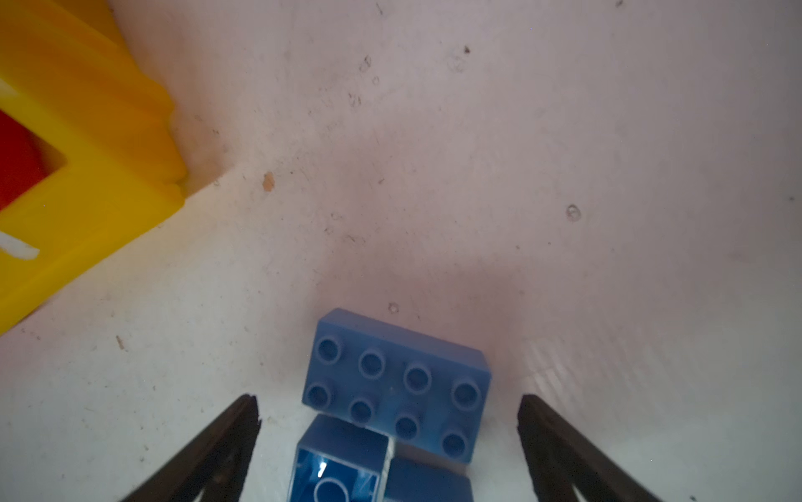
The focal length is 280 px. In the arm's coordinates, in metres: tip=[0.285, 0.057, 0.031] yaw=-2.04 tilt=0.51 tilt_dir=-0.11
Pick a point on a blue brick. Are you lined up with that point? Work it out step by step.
Blue brick: pixel (402, 382)
Where the gripper would land: (385, 402)
Gap right in the image ≈ 0.007 m
Gap up in the image ≈ 0.007 m
Image right, in the arm's axes = (cos(yaw), sin(yaw)) = (cos(-2.04), sin(-2.04)) = (-0.452, -0.892)
Image up, in the arm's axes = (-sin(yaw), cos(yaw)) = (0.892, -0.452)
Move = gap right × image right + gap up × image up = 0.007 × (-0.452, -0.892) + 0.007 × (0.892, -0.452) = (0.003, -0.009) m
New position = tip + move = (0.285, 0.057) + (0.003, -0.009) = (0.288, 0.048) m
Distance to move = √(0.003² + (-0.009)²) = 0.009 m
Lined up (within 0.02 m)? 0.009 < 0.02, so yes
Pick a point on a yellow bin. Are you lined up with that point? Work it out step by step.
Yellow bin: pixel (76, 91)
Where the gripper would land: (385, 402)
Gap right in the image ≈ -0.092 m
Gap up in the image ≈ 0.097 m
Image right, in the arm's axes = (cos(yaw), sin(yaw)) = (cos(-2.04), sin(-2.04)) = (-0.452, -0.892)
Image up, in the arm's axes = (-sin(yaw), cos(yaw)) = (0.892, -0.452)
Move = gap right × image right + gap up × image up = -0.092 × (-0.452, -0.892) + 0.097 × (0.892, -0.452) = (0.128, 0.038) m
New position = tip + move = (0.285, 0.057) + (0.128, 0.038) = (0.413, 0.095) m
Distance to move = √(0.128² + 0.038²) = 0.134 m
Lined up (within 0.02 m)? 0.134 ≥ 0.02, so no
